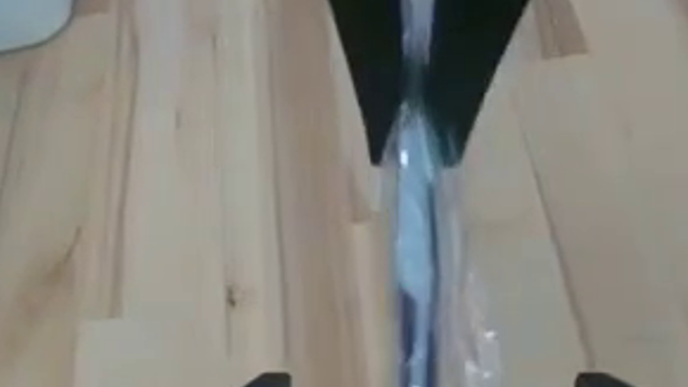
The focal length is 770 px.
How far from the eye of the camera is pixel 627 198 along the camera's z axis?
341 mm

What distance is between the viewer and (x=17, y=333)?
36.0cm

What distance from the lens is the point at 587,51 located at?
39.7 cm

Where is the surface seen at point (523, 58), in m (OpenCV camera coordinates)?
(0.093, -0.069, 0.402)

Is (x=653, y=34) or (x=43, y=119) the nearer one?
(x=653, y=34)

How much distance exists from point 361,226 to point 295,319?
0.054m

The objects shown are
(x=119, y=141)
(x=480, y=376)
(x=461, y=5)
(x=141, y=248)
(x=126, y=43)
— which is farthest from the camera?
(x=126, y=43)

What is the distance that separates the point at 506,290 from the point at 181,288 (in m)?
0.149

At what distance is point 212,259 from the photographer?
364 millimetres

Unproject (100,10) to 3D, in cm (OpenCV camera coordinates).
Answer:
(-14.9, -11.1, 48.9)

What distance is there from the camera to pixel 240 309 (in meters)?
0.345

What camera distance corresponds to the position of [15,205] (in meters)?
0.407

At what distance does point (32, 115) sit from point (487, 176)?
0.852ft

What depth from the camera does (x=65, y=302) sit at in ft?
1.197

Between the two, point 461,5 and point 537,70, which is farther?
point 537,70

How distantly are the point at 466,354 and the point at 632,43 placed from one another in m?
0.191

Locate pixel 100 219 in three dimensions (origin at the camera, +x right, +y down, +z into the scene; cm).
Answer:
(-12.2, 1.4, 39.1)

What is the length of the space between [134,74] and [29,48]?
0.261 feet

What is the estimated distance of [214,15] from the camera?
0.467 m

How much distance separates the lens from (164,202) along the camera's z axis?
0.390 m

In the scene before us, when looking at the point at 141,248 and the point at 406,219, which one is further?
the point at 141,248

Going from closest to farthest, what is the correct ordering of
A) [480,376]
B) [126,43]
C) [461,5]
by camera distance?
[461,5] < [480,376] < [126,43]

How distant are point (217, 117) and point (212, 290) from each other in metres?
0.106
